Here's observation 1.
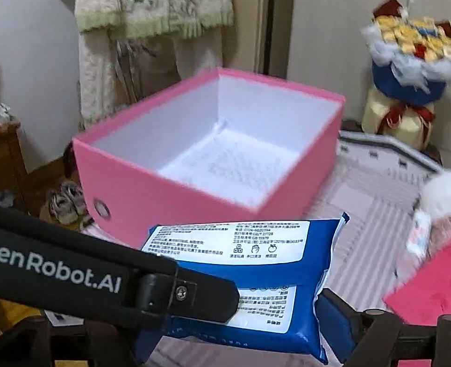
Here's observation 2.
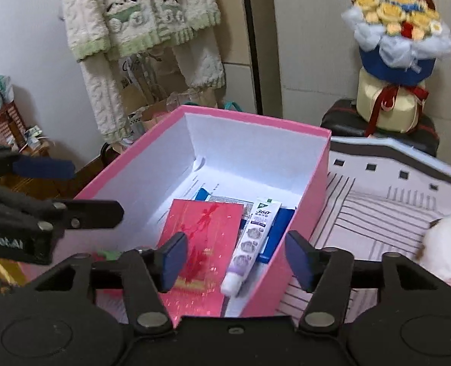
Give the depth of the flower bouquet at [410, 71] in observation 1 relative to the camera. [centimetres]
67.1cm.
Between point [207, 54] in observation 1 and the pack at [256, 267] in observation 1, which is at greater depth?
Point [207, 54] in observation 1.
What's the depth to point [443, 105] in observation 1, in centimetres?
89.3cm.
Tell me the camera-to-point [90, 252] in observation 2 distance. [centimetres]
28.8cm.
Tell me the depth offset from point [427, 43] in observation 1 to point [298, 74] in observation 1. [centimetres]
44.8cm.
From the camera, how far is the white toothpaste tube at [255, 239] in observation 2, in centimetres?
29.2cm.
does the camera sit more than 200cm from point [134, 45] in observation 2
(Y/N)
N.
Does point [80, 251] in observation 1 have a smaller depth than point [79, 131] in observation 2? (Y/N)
Y.
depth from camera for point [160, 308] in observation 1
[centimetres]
8.0cm.
